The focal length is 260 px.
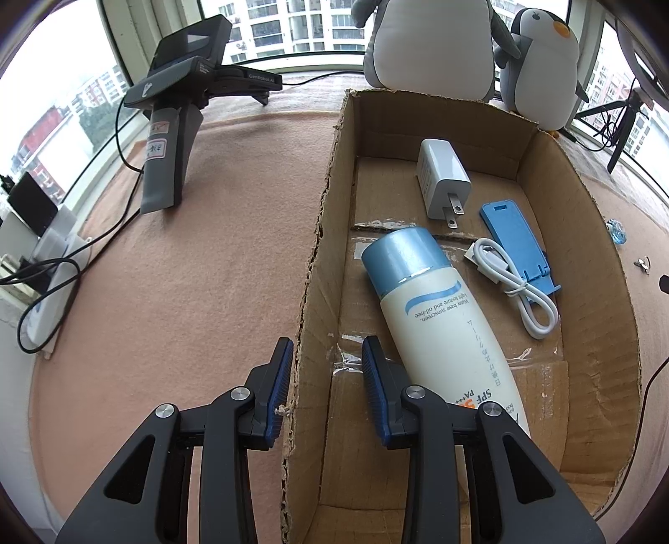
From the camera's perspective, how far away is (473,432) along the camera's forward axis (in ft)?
0.209

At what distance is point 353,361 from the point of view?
5.22 inches

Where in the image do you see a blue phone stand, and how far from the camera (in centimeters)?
(514, 239), 14.8 centimeters

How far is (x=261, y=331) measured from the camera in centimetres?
14.5

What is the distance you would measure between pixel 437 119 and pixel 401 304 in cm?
14.8

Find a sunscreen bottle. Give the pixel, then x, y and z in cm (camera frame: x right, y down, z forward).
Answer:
(443, 318), at (5.0, 1.7, 10.7)

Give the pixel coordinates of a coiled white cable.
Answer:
(514,285)

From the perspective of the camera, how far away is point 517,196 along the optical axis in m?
0.174

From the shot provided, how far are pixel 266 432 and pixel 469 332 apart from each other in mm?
92

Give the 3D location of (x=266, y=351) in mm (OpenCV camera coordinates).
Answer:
(-37, 40, 139)

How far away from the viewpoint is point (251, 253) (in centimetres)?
16.8

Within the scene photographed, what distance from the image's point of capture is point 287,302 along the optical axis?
0.496 ft

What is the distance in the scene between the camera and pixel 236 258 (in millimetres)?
167

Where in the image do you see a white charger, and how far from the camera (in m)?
(441, 180), 0.138 m

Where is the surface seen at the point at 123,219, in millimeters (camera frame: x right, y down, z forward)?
(-216, -64, 196)

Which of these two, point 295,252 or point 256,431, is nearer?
point 256,431

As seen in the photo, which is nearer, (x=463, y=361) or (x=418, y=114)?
(x=463, y=361)

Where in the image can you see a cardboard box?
(586, 260)

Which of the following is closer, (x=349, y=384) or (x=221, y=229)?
(x=349, y=384)

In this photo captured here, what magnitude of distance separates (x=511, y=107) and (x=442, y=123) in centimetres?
21.0

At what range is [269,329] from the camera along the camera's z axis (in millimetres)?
145

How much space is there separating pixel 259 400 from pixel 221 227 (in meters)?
0.144
